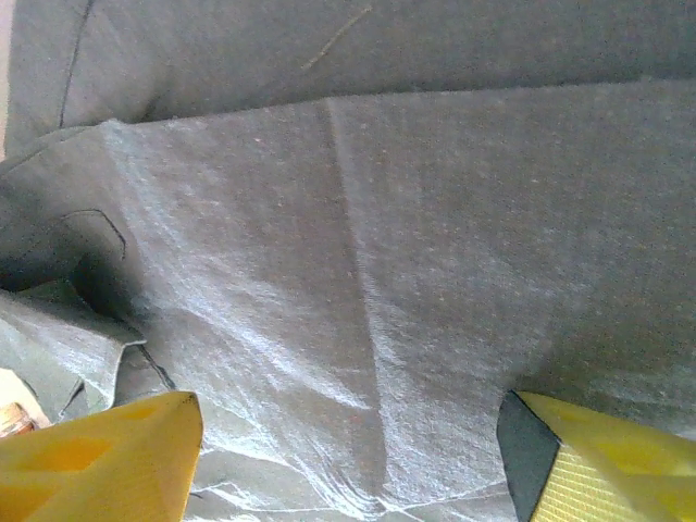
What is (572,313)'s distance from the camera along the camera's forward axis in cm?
8.5

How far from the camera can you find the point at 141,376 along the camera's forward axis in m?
0.24

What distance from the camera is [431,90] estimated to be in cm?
8.2

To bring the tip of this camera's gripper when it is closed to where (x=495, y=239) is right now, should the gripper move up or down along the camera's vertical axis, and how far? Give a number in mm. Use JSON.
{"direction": "up", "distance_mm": 38}

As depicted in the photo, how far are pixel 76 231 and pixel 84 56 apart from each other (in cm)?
8.5

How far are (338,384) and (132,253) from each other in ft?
0.35

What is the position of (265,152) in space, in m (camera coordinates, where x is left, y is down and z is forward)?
(0.019, -0.025, 0.100)

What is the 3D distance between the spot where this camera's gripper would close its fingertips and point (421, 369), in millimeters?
32

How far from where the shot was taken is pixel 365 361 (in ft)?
0.42

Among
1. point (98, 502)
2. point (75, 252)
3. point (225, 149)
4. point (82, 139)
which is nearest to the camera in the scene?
point (98, 502)

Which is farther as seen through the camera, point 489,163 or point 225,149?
point 225,149

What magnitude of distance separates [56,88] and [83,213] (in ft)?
0.17

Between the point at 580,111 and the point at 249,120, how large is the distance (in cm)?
6.7

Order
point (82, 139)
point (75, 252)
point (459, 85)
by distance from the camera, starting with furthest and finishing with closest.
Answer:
point (75, 252), point (82, 139), point (459, 85)

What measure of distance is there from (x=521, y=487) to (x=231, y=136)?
0.322 feet

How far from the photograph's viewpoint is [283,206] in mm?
106

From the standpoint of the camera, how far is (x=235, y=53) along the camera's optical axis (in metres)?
0.10

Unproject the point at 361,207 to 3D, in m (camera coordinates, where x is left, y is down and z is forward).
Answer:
(-0.004, -0.012, 0.099)

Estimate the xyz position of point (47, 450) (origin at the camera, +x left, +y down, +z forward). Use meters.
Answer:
(0.048, 0.031, 0.069)

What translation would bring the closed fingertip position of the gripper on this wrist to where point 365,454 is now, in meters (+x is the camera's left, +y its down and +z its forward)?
(-0.006, 0.037, 0.061)

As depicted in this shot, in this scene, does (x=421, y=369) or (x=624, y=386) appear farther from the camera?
(x=421, y=369)

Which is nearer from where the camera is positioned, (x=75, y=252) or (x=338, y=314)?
(x=338, y=314)

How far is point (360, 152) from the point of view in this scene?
9.2cm

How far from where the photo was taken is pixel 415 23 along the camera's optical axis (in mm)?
79

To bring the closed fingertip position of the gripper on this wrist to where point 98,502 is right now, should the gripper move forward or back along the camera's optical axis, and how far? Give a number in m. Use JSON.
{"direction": "back", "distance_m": 0.036}

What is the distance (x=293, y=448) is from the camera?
0.19 meters

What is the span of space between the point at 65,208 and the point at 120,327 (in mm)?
59
